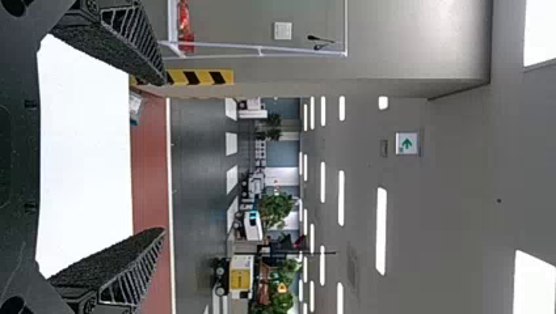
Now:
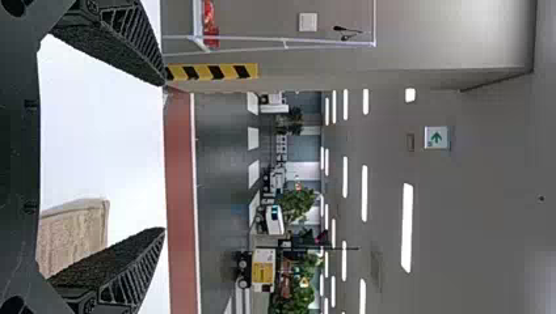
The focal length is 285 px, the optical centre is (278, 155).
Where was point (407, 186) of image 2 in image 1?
[381, 190]
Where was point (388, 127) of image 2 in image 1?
[363, 133]
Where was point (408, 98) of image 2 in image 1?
[381, 105]
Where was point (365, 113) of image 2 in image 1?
[341, 119]
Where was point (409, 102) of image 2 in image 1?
[383, 109]
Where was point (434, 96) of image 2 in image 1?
[405, 103]
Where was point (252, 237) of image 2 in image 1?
[230, 243]
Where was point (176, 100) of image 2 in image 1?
[151, 104]
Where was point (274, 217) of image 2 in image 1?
[253, 223]
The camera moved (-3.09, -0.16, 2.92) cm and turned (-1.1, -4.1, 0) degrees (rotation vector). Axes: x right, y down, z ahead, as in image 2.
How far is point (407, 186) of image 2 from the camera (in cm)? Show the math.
Match in image 1: (381, 190)
Lens distortion: small
Corrected for the turn = (381, 190) rotated by (1.1, 4.1, 0) degrees = (404, 185)
Disparity in x = 404 − 407 = -3 px, too small to triangulate
Depth ≈ 399.1 cm
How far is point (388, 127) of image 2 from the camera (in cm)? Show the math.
Match in image 1: (363, 133)
Lens distortion: small
Corrected for the turn = (363, 133) rotated by (1.1, 4.1, 0) degrees = (386, 127)
Disparity in x = 386 − 388 = -2 px, too small to triangulate
Depth ≈ 487.9 cm
